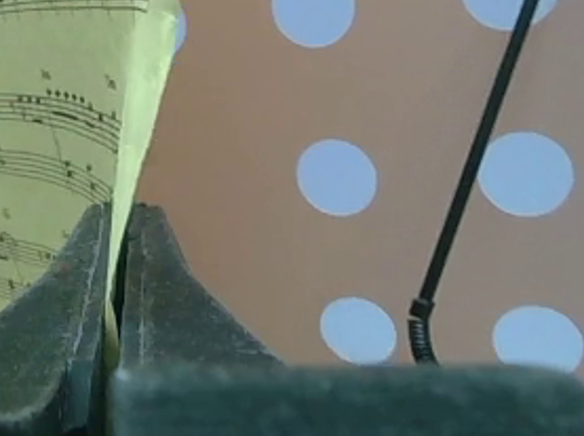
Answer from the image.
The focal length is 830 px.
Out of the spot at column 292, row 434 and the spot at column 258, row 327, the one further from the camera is the spot at column 258, row 327.
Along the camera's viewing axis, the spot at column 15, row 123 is 7 inches out.
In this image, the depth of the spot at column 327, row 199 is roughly 8 inches.
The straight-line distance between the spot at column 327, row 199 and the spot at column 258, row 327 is 2 inches.
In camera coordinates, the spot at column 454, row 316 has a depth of 8 inches.
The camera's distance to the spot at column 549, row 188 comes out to 8 inches.
